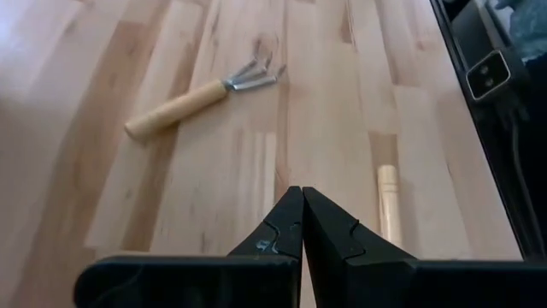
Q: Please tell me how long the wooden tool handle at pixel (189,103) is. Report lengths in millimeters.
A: It's 93 millimetres long.
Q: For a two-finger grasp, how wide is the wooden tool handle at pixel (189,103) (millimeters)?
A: It measures about 18 millimetres.
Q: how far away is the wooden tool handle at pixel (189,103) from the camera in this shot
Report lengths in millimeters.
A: Its depth is about 245 millimetres.
